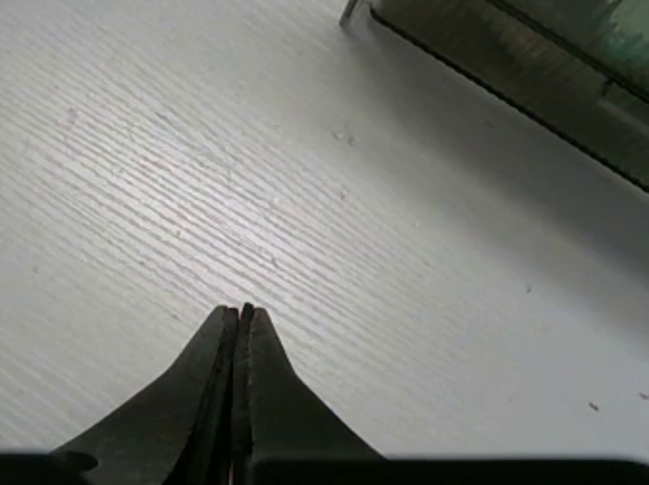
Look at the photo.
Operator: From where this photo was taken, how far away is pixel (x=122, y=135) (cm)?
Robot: 28.3 centimetres.
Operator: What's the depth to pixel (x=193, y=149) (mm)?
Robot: Estimated at 287 millimetres.
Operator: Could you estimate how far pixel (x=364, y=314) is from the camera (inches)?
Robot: About 11.4 inches from the camera.
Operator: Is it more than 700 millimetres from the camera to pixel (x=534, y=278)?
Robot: No
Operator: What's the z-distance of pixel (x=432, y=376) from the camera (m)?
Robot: Roughly 0.289 metres.
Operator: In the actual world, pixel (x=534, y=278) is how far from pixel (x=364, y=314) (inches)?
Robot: Roughly 2.8 inches in a straight line.
